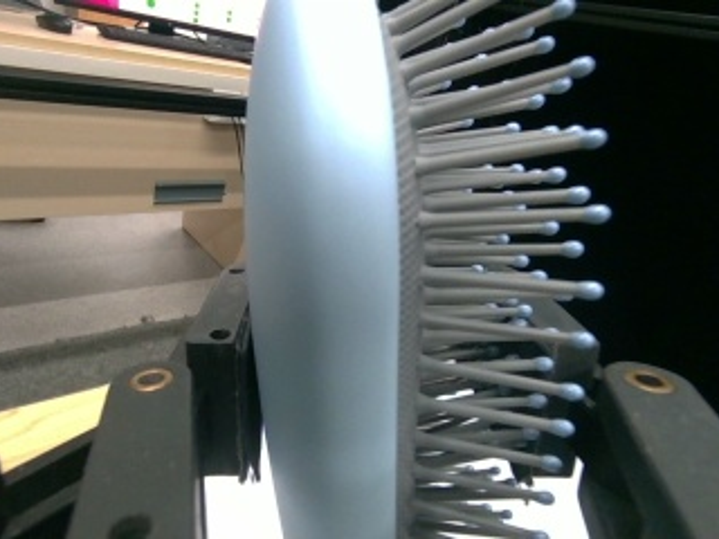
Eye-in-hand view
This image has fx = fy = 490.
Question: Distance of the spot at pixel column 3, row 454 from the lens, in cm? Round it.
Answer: 28 centimetres

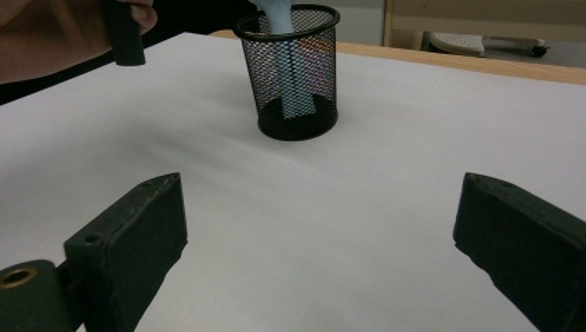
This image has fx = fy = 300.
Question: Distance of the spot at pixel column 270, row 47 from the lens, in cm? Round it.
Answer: 23 centimetres

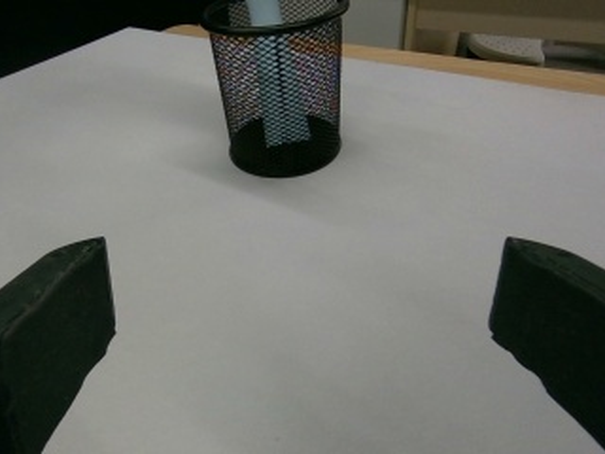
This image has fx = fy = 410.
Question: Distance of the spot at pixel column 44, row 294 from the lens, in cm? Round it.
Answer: 6 centimetres

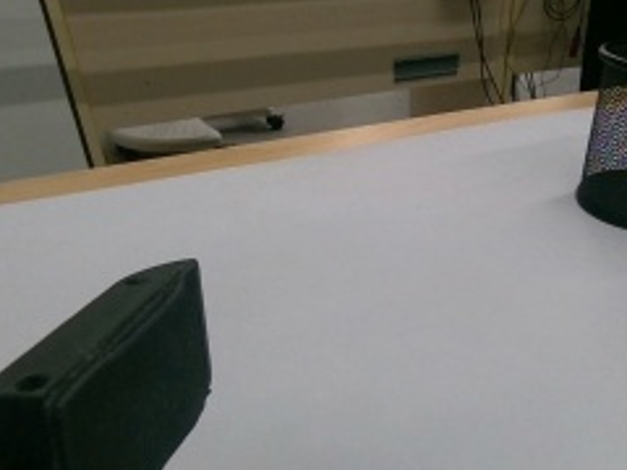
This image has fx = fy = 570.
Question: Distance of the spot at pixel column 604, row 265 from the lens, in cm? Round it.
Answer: 29 centimetres

